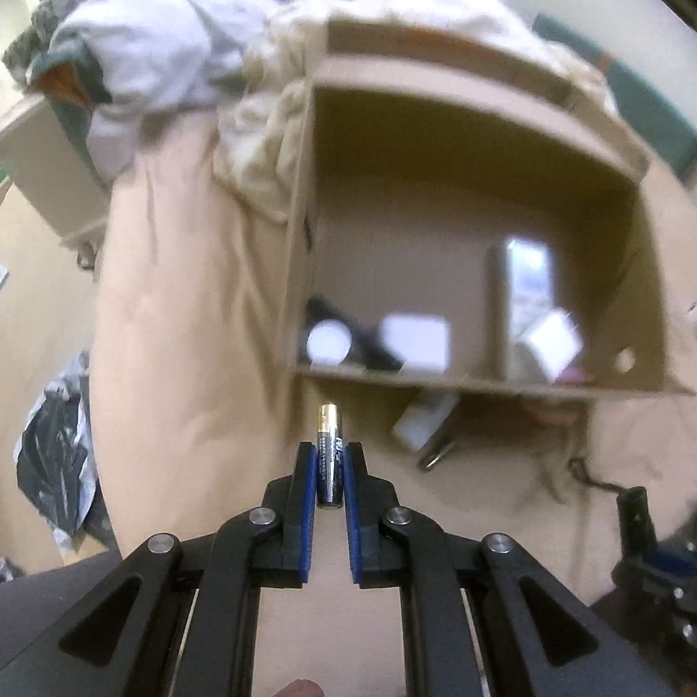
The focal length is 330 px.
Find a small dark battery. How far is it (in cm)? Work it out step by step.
Location: (330, 450)
Edge pixels: (329, 403), (330, 507)
Size in pixels = sqrt((330 - 329)^2 + (507 - 403)^2) = 104 px
Physical size ≈ 3.7 cm
Distance = focal length * physical size / size in pixels = 330 * 3.7 / 104 = 11.7 cm
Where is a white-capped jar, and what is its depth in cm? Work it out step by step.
Location: (328, 342)
Edge pixels: (325, 366), (331, 320)
Size in pixels = sqrt((331 - 325)^2 + (366 - 320)^2) = 46 px
Physical size ≈ 2.9 cm
Distance = focal length * physical size / size in pixels = 330 * 2.9 / 46 = 20.8 cm
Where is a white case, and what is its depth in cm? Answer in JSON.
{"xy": [415, 342], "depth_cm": 22.8}
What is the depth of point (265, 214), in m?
0.275
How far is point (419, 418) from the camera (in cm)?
21.3
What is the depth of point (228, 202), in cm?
28.5
